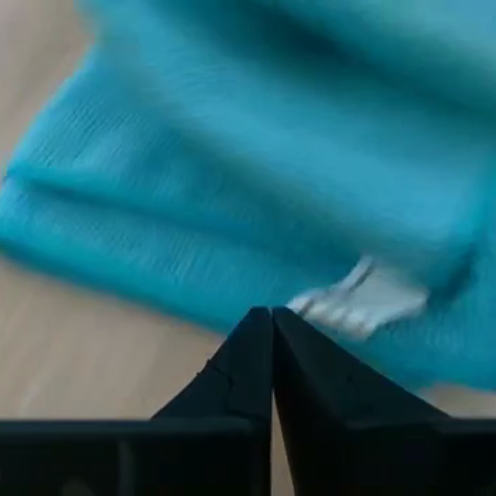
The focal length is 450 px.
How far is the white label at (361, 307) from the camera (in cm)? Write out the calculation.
Physical span ≈ 1.6 cm
Edges: (343, 277), (375, 330)
Span in pixels = √((375 - 343)² + (330 - 277)²) = 62 px
Distance from the camera = focal length × physical span / span in pixels = 450 × 1.6 / 62 = 11.6 cm
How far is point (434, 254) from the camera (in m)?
0.111
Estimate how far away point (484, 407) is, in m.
0.115
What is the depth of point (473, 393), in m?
0.117
